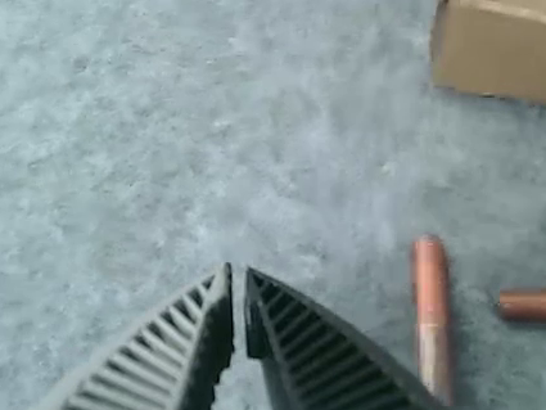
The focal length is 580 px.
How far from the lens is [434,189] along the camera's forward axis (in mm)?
182

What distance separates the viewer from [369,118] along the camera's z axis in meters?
0.199

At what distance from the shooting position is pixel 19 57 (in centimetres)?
24.7

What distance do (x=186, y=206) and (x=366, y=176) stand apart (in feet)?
0.202

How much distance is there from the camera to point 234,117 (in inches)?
8.29

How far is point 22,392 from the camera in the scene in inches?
7.19

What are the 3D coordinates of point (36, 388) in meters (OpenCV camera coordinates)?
(-0.072, 0.056, 0.182)

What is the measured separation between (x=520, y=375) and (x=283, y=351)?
3.41 inches

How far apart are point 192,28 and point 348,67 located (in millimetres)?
69

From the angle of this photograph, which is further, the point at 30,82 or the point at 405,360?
the point at 30,82

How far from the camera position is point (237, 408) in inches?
6.57

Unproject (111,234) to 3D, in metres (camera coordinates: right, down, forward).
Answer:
(-0.055, 0.010, 0.200)

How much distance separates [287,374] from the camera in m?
0.095

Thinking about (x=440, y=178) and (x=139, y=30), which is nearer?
(x=440, y=178)

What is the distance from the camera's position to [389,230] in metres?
0.180

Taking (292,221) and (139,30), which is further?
(139,30)

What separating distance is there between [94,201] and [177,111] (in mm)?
44

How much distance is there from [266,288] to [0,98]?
17.3cm

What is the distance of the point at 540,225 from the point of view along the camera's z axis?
171mm

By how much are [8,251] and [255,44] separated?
117mm

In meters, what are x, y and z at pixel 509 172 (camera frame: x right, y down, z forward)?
(0.074, -0.010, 0.180)
